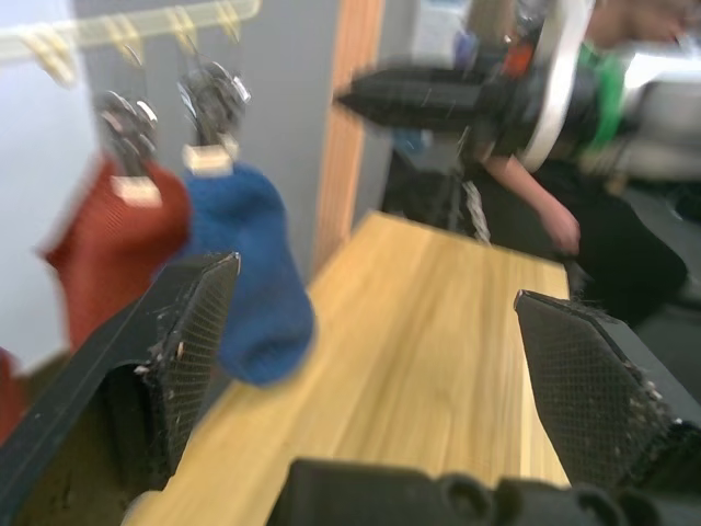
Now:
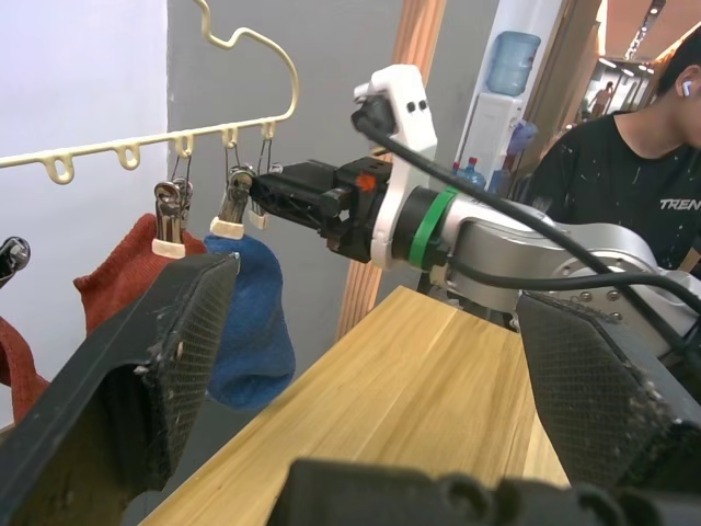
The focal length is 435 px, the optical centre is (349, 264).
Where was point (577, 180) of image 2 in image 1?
hidden
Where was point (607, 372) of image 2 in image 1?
on the gripper
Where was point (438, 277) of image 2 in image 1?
moved
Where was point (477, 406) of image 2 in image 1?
[469, 322]
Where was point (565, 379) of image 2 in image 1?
on the gripper
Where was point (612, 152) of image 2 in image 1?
hidden
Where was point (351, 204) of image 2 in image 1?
moved
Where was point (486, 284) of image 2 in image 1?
moved
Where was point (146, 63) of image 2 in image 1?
out of view
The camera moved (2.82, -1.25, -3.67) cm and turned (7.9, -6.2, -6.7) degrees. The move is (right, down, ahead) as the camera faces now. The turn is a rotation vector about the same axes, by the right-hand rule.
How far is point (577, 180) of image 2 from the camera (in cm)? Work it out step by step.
Match in image 1: hidden, so can't triangulate
Depth ~ 91.9 cm
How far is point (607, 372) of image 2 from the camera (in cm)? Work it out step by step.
Match in image 1: it moves with the camera, so can't triangulate
Depth ~ 7.1 cm
